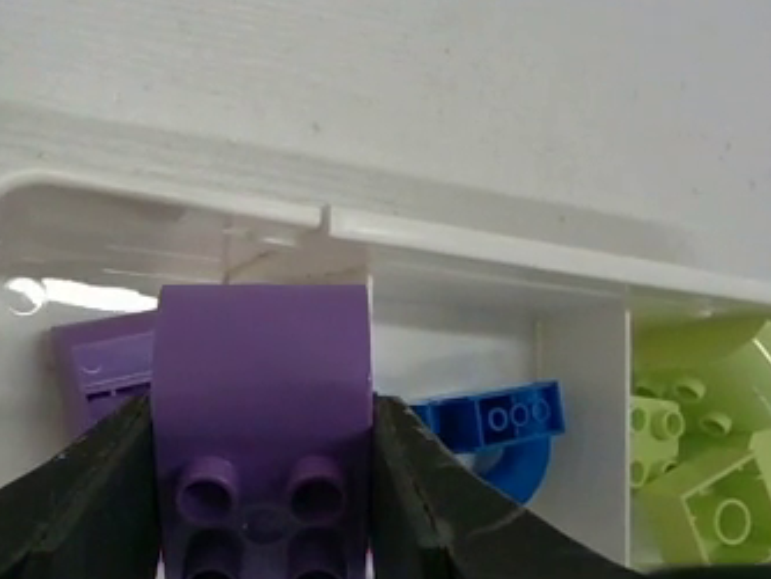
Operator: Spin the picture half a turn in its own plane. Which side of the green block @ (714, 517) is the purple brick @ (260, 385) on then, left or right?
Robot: right
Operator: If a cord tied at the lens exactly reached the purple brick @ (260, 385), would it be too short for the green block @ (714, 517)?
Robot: yes
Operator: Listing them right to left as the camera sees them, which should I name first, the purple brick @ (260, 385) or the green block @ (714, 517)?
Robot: the green block
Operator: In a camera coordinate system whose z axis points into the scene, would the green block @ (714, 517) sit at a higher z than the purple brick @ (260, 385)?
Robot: yes
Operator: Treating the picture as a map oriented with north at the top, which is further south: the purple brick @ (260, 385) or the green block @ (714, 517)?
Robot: the green block
